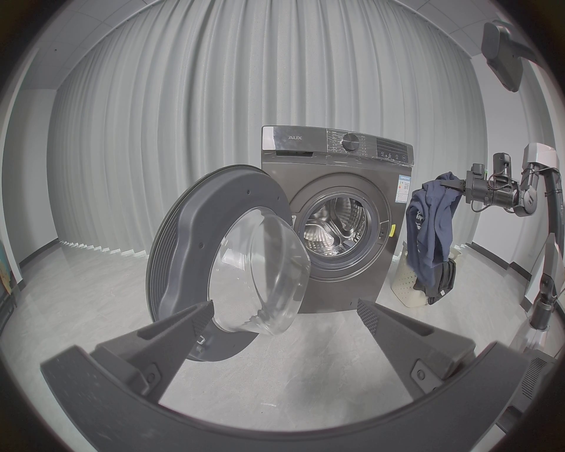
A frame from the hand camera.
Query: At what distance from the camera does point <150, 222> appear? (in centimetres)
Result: 103.5
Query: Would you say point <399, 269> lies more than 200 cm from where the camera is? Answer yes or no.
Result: no
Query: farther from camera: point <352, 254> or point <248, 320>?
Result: point <352, 254>
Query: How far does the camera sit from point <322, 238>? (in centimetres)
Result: 88.3
